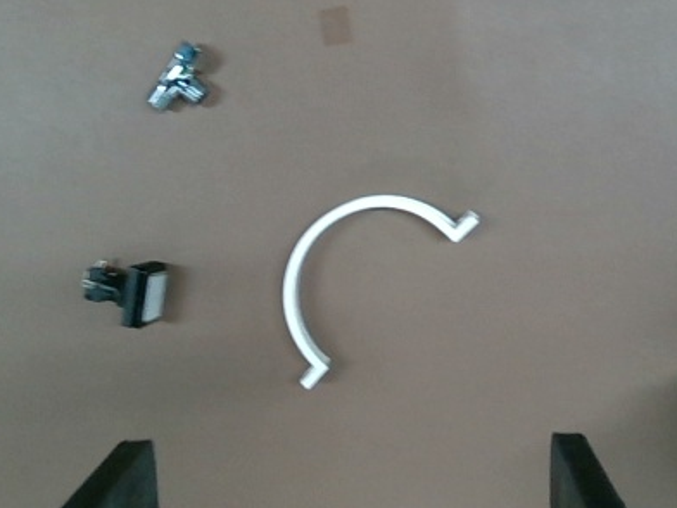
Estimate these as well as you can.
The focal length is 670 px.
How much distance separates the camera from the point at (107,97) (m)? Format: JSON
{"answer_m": 0.559}

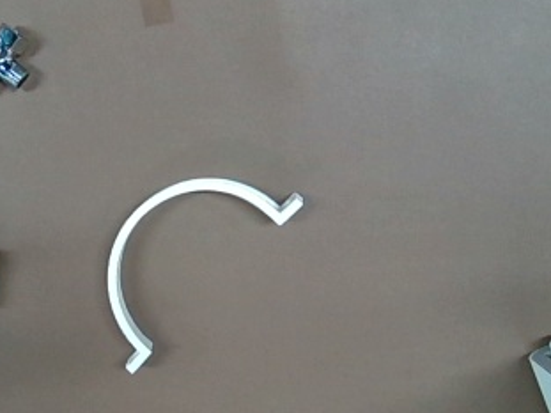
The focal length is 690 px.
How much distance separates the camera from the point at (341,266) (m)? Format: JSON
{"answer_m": 0.576}

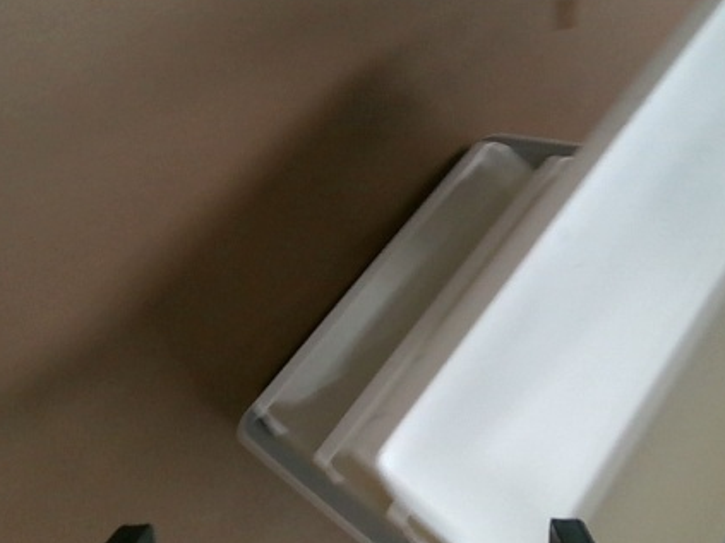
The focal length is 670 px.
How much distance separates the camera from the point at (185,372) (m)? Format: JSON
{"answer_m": 0.392}

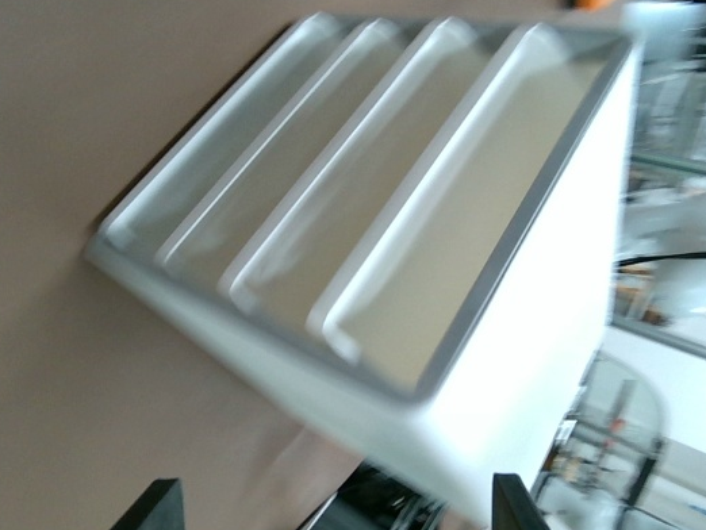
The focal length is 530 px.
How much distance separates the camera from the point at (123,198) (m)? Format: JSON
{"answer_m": 0.388}

